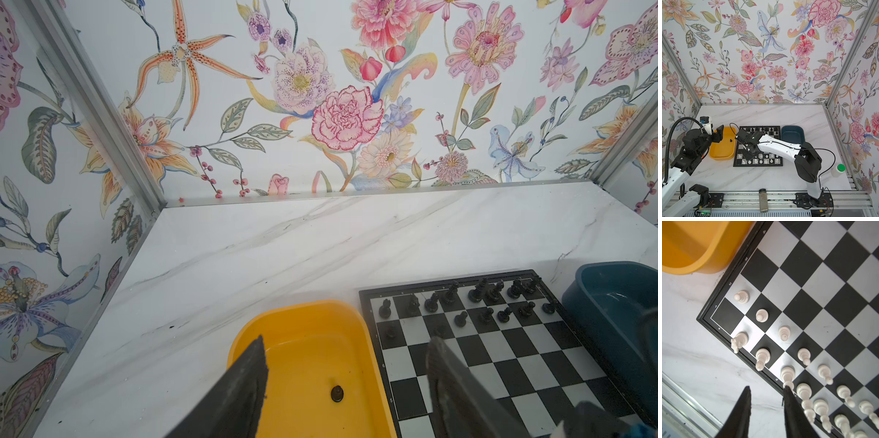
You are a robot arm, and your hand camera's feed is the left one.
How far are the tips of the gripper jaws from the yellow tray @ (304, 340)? I'd put it at 0.289 m.
